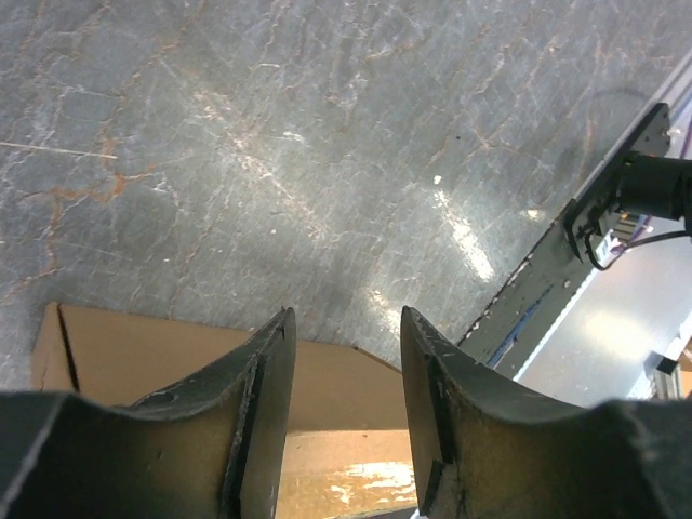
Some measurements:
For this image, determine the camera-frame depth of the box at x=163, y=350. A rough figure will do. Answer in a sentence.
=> From the lens, the box at x=163, y=350 is about 0.18 meters away.
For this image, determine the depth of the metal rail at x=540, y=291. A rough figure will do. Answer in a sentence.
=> From the lens, the metal rail at x=540, y=291 is about 0.45 meters away.
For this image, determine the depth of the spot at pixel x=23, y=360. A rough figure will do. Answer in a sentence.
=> From the lens, the spot at pixel x=23, y=360 is about 0.20 meters away.
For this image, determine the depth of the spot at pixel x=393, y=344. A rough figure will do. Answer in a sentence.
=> From the lens, the spot at pixel x=393, y=344 is about 0.35 meters away.
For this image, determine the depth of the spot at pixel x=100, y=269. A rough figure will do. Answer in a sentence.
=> From the lens, the spot at pixel x=100, y=269 is about 0.21 meters away.
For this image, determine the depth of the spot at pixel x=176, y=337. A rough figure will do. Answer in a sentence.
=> From the lens, the spot at pixel x=176, y=337 is about 0.21 meters away.
